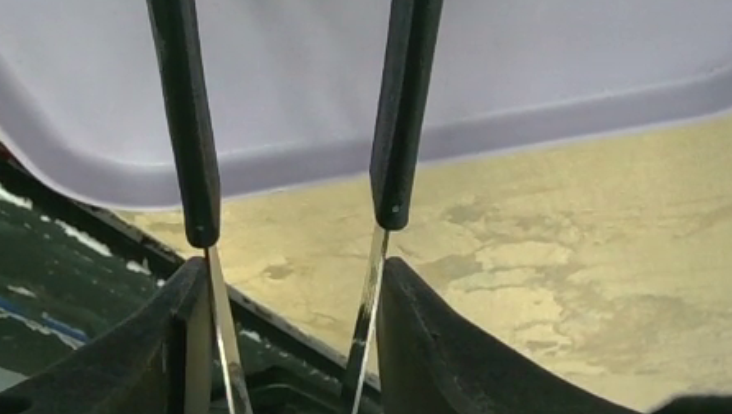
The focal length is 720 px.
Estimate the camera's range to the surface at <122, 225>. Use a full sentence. Measured from the camera, the surface at <122, 225> is 10.0 inches away.
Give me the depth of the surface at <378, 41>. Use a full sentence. Along the camera's viewing axis, the surface at <378, 41> is 7.2 inches out.
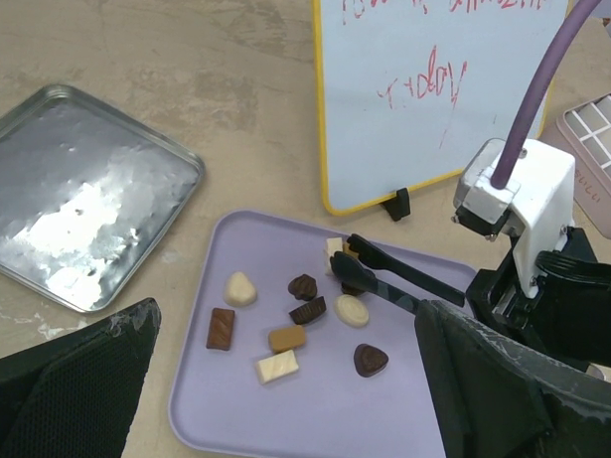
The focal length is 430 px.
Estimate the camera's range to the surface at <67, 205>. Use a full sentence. Measured from the camera, the surface at <67, 205> is 15.7 inches away.
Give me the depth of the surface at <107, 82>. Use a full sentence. Along the camera's viewing axis, the surface at <107, 82> is 18.4 inches out.
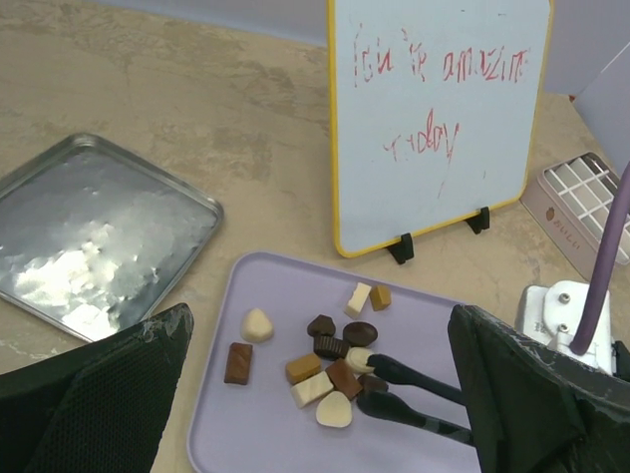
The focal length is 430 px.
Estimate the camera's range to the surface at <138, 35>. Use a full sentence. Measured from the camera, the surface at <138, 35> is 23.8 inches away.
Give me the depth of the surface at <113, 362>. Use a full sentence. Along the camera's viewing axis, the surface at <113, 362> is 4.0 inches out.
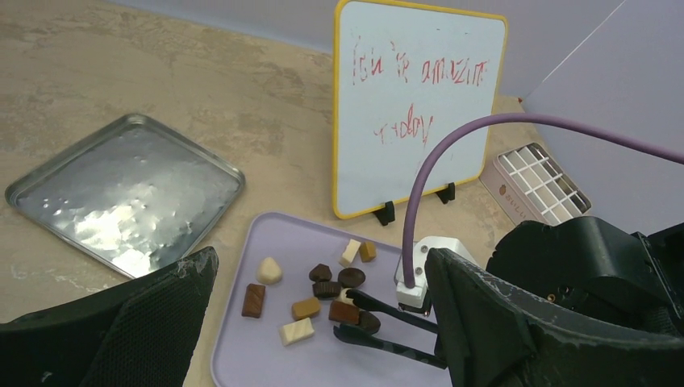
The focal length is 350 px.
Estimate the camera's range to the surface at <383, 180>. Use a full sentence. Measured from the camera, the surface at <383, 180> is 20.0 inches away.
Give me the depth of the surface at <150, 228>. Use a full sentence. Along the camera's viewing axis, the surface at <150, 228> is 15.6 inches out.
